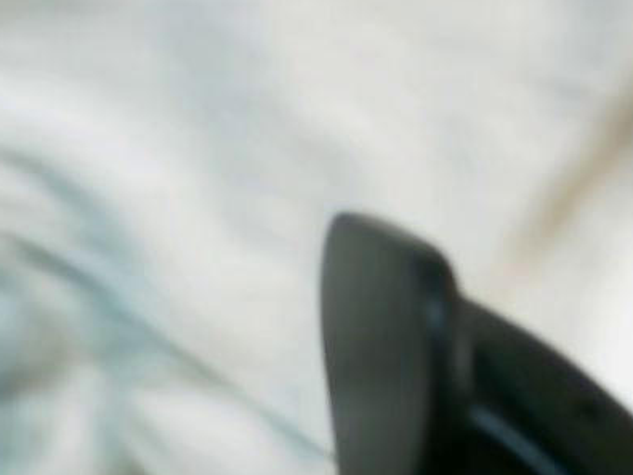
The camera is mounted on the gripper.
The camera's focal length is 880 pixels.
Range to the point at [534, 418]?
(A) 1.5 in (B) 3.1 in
B
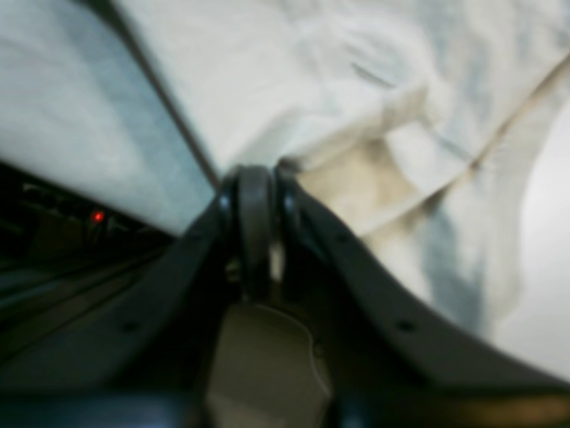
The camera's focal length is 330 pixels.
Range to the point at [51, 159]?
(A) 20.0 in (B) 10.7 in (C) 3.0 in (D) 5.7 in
D
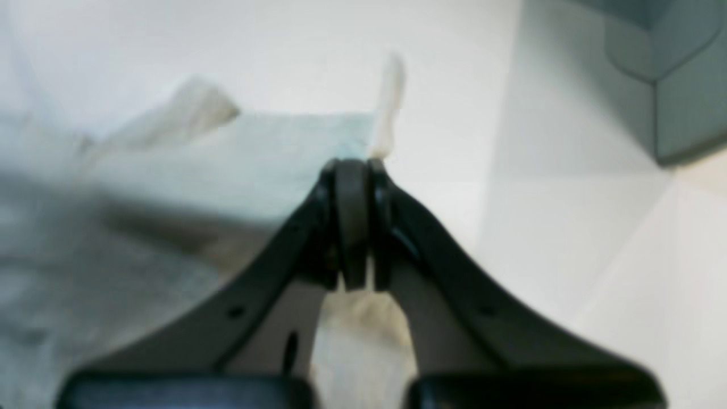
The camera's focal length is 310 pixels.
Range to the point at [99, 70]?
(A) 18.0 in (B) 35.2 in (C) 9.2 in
C
